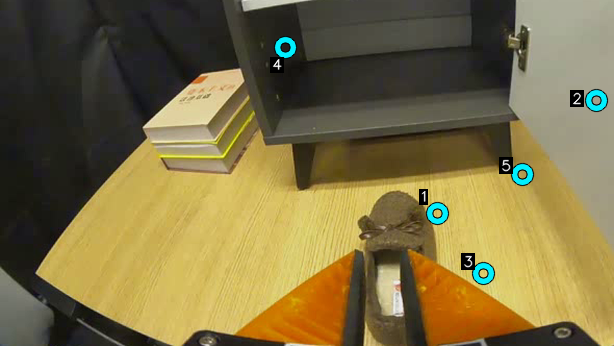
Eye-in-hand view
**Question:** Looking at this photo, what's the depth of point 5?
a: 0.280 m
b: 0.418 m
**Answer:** b: 0.418 m

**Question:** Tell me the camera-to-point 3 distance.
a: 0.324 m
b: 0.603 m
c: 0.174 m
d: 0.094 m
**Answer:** a: 0.324 m

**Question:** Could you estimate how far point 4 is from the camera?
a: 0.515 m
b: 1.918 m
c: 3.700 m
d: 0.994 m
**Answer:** a: 0.515 m

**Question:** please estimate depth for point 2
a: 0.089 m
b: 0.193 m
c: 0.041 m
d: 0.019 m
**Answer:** b: 0.193 m

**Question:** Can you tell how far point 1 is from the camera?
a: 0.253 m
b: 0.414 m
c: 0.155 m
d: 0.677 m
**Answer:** b: 0.414 m

